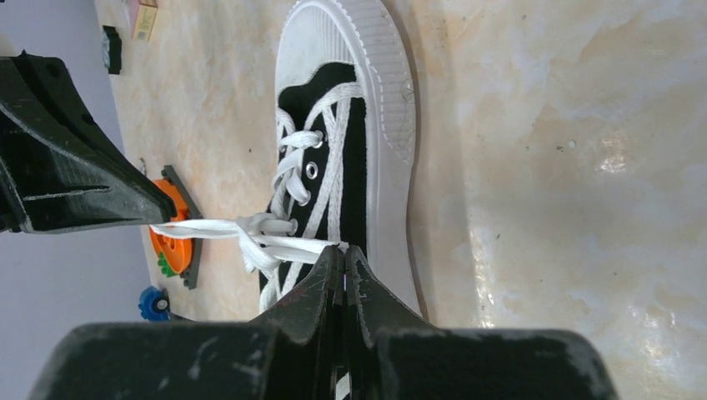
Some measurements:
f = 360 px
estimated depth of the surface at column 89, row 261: 27.3 inches
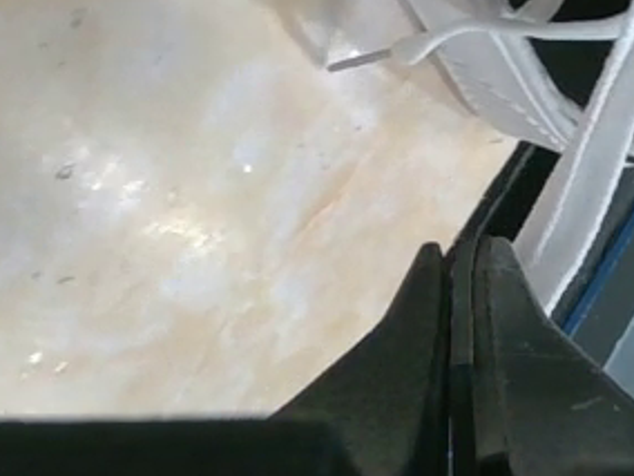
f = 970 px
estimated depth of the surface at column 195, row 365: 9.2 inches
